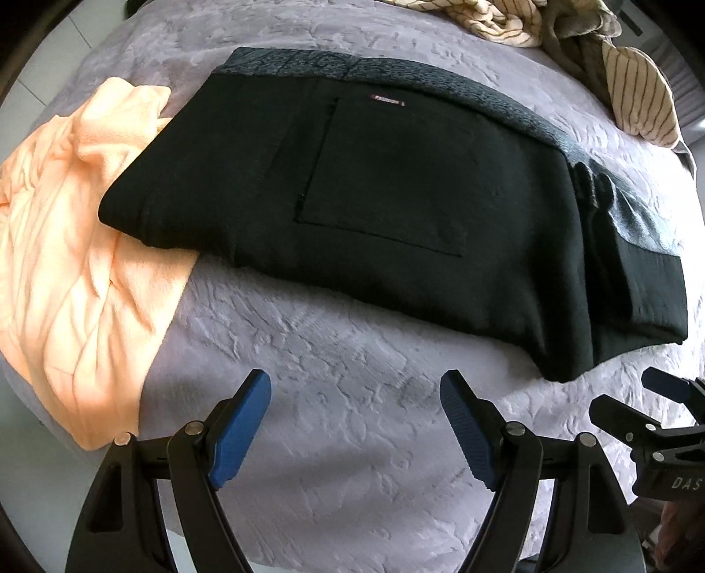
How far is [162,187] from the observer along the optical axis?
0.411ft

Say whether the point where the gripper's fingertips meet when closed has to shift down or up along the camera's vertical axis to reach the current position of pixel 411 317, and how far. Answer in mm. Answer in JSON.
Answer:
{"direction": "up", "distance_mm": 26}

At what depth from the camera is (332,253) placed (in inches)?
5.40

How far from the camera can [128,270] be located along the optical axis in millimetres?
128

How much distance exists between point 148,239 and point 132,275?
0.03 m

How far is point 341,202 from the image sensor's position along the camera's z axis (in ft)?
0.46

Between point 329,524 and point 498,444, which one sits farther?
point 329,524

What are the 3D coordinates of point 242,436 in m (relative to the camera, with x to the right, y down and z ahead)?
(-0.039, 0.047, 0.081)

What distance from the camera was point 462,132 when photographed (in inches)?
6.15

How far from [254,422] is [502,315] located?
0.14m

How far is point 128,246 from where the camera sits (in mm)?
128

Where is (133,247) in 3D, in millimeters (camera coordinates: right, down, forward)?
(-140, -34, 129)

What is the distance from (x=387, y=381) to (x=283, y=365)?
58 mm

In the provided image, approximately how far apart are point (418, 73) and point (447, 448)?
0.853ft

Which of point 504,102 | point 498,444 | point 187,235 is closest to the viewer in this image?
point 498,444

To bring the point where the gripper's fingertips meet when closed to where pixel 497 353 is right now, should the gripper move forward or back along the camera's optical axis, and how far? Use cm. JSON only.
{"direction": "forward", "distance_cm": 2.4}

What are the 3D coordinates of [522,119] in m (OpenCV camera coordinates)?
(0.132, -0.144, 0.152)

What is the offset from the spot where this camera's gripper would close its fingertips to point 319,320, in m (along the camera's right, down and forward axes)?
(-0.019, -0.025, 0.017)

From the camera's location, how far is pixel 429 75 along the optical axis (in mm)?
147

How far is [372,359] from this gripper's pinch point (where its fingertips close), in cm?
2.0

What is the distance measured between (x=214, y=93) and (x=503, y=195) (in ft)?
0.73

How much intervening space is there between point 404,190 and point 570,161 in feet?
0.58

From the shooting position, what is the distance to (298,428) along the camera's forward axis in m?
0.14

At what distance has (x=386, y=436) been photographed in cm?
14.6

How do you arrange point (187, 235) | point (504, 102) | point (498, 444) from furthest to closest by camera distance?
point (504, 102)
point (187, 235)
point (498, 444)
